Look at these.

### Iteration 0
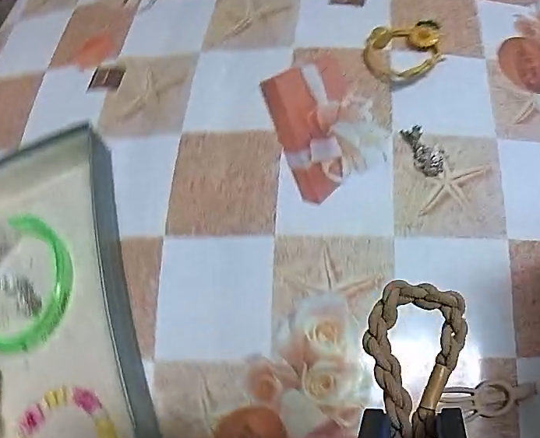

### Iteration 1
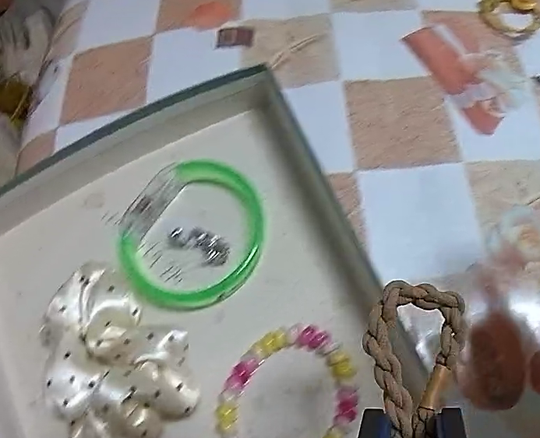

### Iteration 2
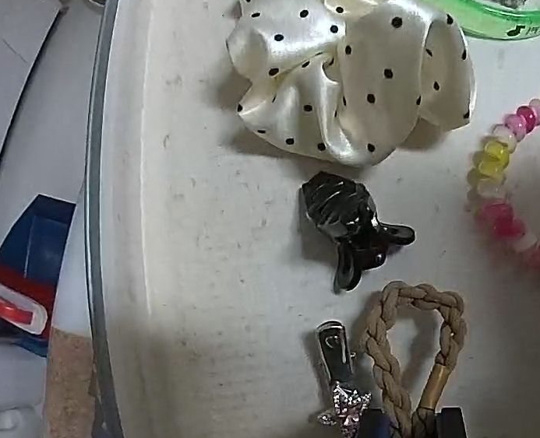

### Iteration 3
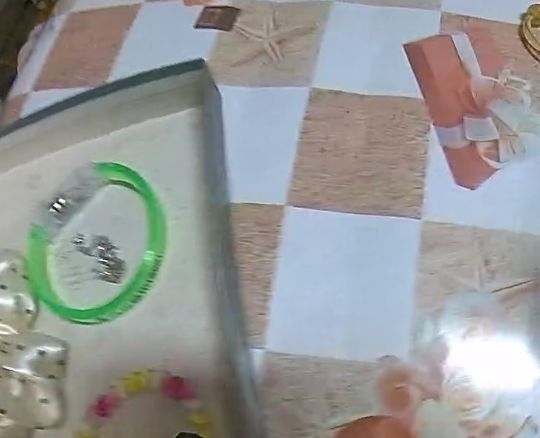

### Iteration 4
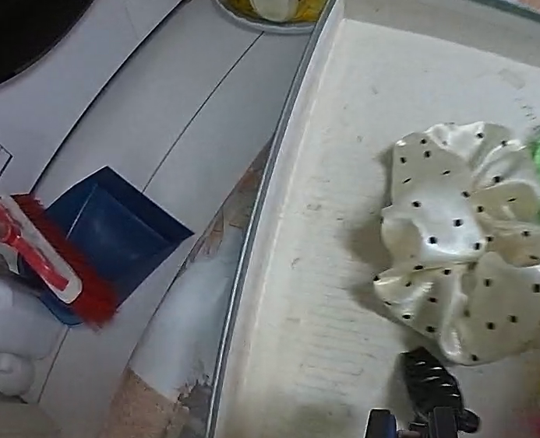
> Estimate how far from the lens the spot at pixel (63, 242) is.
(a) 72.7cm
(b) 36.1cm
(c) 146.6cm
a
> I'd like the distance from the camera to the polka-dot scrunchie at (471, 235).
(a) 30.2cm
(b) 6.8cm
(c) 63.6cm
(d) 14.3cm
d
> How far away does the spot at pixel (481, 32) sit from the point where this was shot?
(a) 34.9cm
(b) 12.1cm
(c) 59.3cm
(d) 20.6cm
d
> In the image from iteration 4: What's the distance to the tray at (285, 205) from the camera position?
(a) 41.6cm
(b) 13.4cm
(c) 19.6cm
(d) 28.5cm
c
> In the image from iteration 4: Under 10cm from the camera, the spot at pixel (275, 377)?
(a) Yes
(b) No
b
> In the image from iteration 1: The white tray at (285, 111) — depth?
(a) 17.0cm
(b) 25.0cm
b
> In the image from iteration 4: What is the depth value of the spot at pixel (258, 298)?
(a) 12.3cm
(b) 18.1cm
b
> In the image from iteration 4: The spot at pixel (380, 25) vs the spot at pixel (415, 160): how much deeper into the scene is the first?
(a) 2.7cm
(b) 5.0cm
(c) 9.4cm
b
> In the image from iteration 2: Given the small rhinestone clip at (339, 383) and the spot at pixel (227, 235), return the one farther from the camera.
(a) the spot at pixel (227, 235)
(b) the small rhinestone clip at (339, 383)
a
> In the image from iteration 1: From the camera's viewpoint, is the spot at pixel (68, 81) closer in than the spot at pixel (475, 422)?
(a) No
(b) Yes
a
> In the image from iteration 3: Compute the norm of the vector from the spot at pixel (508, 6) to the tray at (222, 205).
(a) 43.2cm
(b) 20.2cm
b
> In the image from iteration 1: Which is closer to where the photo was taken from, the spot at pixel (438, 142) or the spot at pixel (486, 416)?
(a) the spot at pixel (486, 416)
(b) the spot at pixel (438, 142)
a
